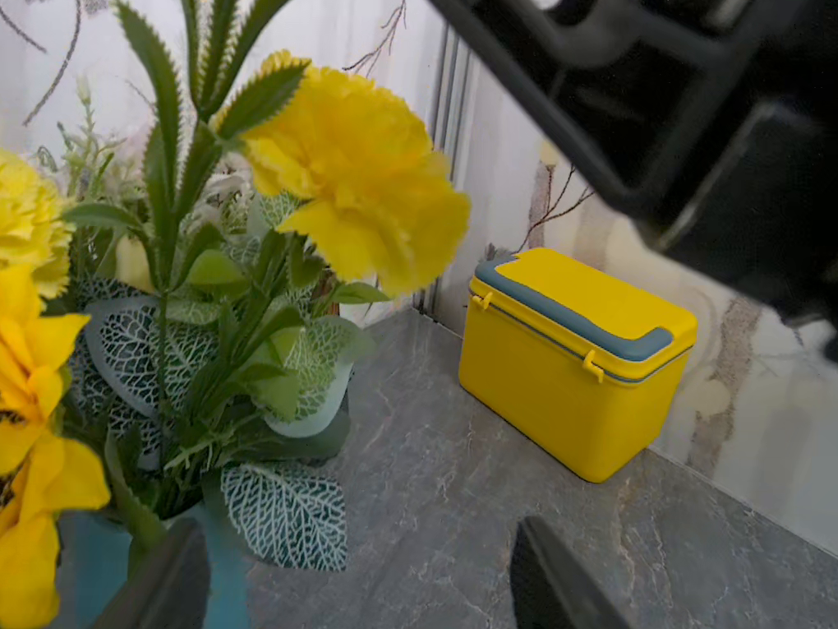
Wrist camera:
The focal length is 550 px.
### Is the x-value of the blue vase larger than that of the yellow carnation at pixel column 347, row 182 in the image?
no

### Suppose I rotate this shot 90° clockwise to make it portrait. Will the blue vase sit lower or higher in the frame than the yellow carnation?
higher

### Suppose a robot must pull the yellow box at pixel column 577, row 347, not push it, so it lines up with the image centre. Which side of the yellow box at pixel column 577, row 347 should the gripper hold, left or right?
left

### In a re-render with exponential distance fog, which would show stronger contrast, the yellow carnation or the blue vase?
the yellow carnation

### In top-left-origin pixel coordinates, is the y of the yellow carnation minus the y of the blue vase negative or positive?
negative

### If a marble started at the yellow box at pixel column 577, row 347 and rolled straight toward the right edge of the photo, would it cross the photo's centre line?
no

